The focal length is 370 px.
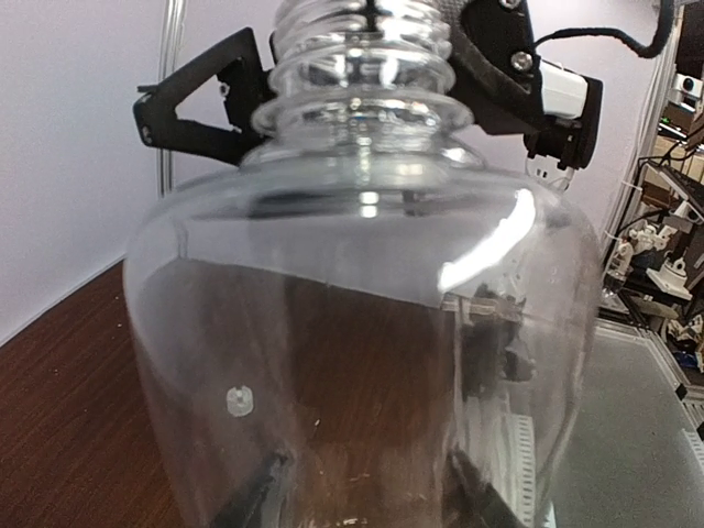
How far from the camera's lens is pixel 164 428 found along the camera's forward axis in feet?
1.220

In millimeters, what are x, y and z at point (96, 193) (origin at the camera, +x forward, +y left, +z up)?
(597, 529, 163)

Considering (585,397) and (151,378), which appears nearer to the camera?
(151,378)

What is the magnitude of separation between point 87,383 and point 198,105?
2.029 ft

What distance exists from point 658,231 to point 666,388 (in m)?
0.616

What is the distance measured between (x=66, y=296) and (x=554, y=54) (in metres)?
1.012

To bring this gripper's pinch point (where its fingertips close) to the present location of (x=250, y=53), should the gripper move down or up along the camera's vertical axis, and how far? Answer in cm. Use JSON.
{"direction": "up", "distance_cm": 14.7}

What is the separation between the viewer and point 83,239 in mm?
589

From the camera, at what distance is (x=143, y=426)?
37.1 cm

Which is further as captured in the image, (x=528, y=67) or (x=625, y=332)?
(x=625, y=332)

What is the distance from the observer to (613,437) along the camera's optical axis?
0.449m

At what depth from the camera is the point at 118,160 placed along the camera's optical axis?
2.085 feet

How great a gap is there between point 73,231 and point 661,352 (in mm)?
1305

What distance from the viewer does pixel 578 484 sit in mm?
374

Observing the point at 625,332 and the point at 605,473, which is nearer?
the point at 605,473

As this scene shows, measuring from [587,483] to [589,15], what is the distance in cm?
77.5

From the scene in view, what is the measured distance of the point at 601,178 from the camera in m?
0.613

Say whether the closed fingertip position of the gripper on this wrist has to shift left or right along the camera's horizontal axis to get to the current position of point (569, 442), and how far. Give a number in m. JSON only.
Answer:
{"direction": "right", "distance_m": 0.298}

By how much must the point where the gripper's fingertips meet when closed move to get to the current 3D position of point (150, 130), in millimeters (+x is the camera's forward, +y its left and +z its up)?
(4, 67, 98)

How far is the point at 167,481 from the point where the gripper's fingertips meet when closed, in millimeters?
351

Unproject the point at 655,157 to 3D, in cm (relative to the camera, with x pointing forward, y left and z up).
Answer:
(53.4, -56.4, 22.4)

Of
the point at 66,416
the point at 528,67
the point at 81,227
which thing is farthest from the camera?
the point at 81,227

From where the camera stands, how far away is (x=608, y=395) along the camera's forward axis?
53.4 centimetres

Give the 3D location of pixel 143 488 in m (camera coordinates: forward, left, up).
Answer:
(0.301, 0.231, -0.227)

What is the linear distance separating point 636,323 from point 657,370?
0.203m

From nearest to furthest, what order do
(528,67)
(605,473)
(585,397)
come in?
(528,67) < (605,473) < (585,397)

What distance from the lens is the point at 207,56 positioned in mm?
113
